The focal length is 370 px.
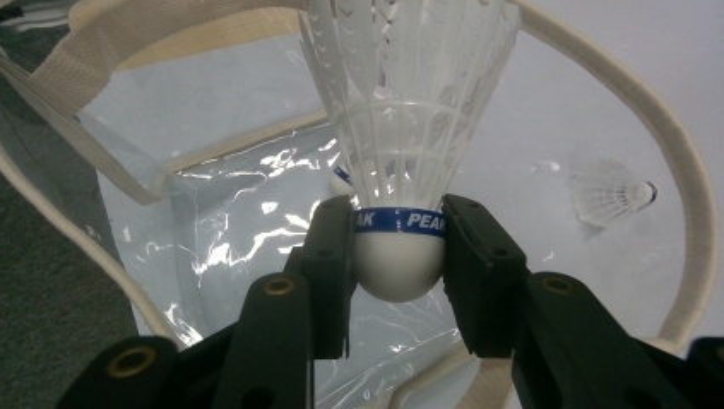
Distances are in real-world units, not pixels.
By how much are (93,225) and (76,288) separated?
868 mm

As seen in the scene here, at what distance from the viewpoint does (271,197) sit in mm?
319

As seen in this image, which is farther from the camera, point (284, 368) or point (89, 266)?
point (89, 266)

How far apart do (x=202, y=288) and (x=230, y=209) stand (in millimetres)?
67

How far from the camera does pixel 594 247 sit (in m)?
0.356

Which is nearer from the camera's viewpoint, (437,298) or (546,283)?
(546,283)

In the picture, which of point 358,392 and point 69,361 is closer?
point 358,392

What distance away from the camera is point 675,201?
0.381m

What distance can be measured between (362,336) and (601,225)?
0.257 metres

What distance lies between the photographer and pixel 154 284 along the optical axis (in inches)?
11.51

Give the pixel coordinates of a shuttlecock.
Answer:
(409, 127)

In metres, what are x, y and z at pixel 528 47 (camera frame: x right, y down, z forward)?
(0.176, -0.168, 0.392)

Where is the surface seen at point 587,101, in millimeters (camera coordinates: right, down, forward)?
(239, -109, 389)

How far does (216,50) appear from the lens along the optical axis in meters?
0.338

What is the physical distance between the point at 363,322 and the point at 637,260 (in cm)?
27.6

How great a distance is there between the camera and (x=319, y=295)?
7.6 centimetres

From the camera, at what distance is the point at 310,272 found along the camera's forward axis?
75mm

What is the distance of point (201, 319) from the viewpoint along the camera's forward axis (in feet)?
0.959
